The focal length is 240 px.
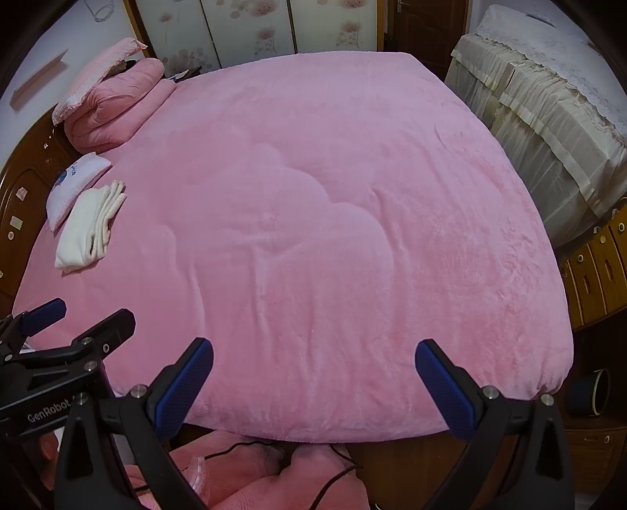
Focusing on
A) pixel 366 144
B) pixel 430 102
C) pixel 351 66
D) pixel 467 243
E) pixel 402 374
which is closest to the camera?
pixel 402 374

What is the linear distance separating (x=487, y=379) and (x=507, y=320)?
0.396ft

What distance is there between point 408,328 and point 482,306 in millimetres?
157

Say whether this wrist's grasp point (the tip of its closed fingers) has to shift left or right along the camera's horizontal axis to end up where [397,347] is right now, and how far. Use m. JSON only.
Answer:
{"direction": "right", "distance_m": 0.121}

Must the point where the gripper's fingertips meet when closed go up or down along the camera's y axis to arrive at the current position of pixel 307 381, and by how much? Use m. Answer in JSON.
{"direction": "down", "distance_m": 0.128}

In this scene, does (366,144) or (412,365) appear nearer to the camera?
(412,365)

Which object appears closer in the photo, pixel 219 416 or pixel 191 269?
pixel 219 416

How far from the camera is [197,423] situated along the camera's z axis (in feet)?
1.033

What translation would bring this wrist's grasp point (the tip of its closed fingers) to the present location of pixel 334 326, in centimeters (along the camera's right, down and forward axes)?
(2.7, 5.0, 22.5)

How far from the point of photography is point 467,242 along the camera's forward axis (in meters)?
0.400

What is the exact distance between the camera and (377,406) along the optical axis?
29.9 centimetres

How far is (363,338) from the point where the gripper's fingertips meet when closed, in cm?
23.3

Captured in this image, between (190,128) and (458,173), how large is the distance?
2.936 feet

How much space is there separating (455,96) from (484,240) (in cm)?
73.2

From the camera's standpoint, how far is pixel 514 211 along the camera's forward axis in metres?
0.413

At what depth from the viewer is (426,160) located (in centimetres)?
48.5

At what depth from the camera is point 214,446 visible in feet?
0.934

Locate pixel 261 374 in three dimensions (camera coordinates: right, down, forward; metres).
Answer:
(-0.082, 0.160, 0.331)

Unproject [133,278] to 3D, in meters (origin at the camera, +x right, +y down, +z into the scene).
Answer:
(-0.408, 0.022, 0.422)

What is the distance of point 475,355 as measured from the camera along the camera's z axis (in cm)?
31.3

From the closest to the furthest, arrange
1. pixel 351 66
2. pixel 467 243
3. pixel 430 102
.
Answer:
pixel 467 243
pixel 430 102
pixel 351 66

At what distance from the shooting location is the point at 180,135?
68.0 centimetres

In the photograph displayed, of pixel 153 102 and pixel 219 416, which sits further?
pixel 153 102

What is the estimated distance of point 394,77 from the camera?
0.745m

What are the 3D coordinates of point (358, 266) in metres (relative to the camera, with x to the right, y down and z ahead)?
(0.071, -0.004, 0.393)

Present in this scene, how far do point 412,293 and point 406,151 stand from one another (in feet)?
1.164

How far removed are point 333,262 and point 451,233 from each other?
0.241 m
